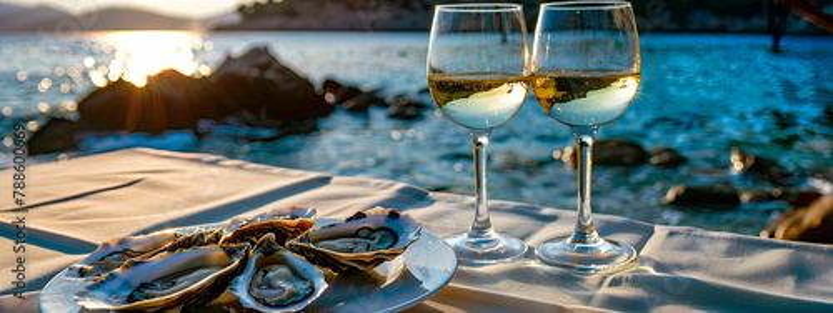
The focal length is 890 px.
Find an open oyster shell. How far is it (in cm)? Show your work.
Location: (359, 240)
Opposite edges: (292, 250), (420, 228)
Size in pixels = sqrt((420 - 292)^2 + (250 - 228)^2) = 130 px
Real size ≈ 8.1 cm
Depth = focal length * real size / size in pixels = 890 * 8.1 / 130 = 55.5 cm
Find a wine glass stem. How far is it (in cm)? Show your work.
Location: (583, 185)
Opposite edges: (583, 127), (585, 242)
Size in pixels = sqrt((585 - 583)^2 + (242 - 127)^2) = 115 px
Real size ≈ 8.7 cm
Depth = focal length * real size / size in pixels = 890 * 8.7 / 115 = 67.3 cm
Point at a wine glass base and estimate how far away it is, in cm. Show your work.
Location: (587, 255)
Opposite edges: (535, 253), (635, 258)
Size in pixels = sqrt((635 - 535)^2 + (258 - 253)^2) = 100 px
Real size ≈ 7.2 cm
Depth = focal length * real size / size in pixels = 890 * 7.2 / 100 = 64.1 cm
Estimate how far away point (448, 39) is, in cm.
66.6
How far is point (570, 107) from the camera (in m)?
0.652
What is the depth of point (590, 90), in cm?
64.5
